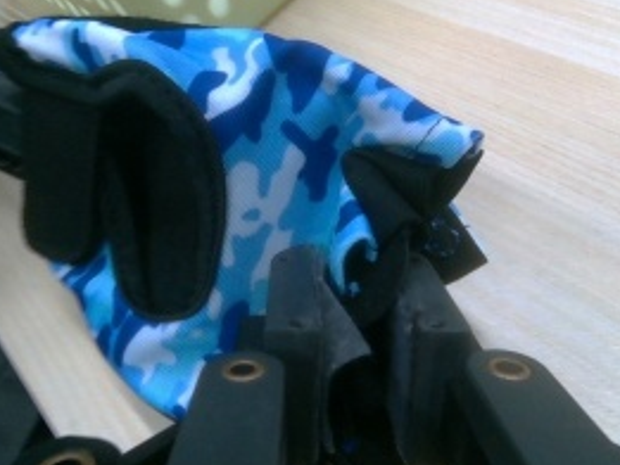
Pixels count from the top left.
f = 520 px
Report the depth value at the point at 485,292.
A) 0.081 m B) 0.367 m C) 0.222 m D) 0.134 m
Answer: D
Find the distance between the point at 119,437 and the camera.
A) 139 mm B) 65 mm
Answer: A
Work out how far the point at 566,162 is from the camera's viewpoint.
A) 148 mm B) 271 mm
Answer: A
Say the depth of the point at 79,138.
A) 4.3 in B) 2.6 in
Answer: A
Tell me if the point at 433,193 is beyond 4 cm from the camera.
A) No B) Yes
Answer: B
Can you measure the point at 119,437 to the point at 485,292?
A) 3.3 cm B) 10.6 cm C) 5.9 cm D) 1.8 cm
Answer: B
